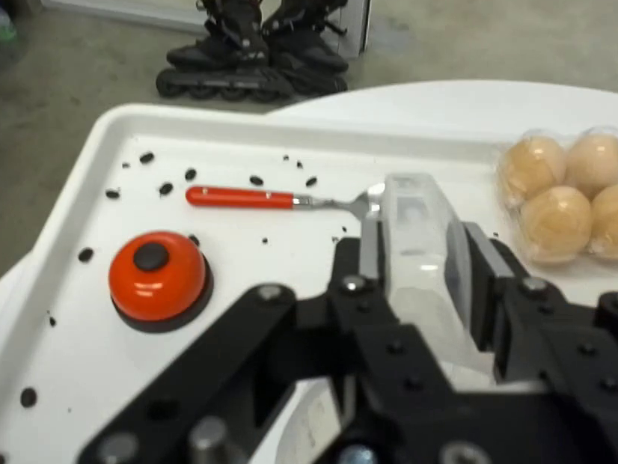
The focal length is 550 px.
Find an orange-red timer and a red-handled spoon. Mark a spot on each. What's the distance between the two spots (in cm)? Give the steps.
Orange-red timer: pixel (155, 278), depth ~ 35.1 cm
Red-handled spoon: pixel (242, 198), depth ~ 43.2 cm
Gap in the image plane ~ 6.8 cm
Depth gap = 43.2 - 35.1 = 8.1 cm
Total distance = sqrt(gap in the image plane**2 + depth gap**2) = sqrt(6.8**2 + 8.1**2) = 10.6 cm
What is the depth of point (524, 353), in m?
0.116
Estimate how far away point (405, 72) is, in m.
1.739
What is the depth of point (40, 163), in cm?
145.0
